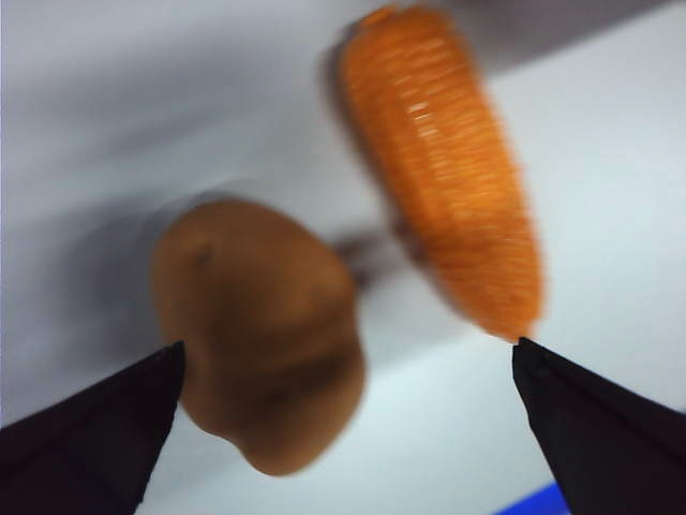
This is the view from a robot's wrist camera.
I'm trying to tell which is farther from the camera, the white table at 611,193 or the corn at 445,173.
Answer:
white table
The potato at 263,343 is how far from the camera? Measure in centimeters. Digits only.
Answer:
15.3
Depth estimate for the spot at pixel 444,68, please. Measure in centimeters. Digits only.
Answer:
17.6
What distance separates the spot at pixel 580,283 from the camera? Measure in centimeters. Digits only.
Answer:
23.3
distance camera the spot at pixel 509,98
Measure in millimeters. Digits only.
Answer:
221
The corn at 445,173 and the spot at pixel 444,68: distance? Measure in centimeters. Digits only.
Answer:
3.8
